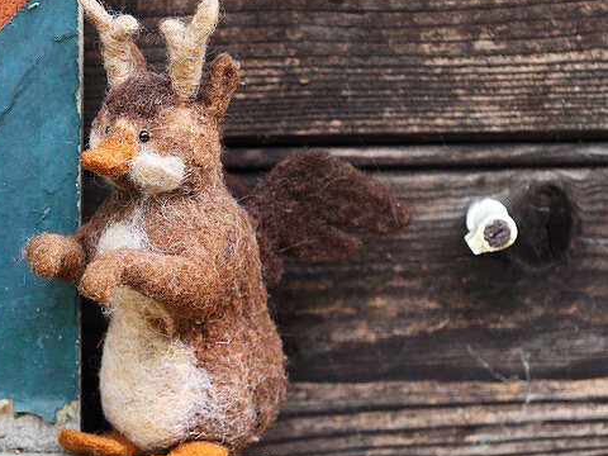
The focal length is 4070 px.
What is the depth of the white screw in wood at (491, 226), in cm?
150.7
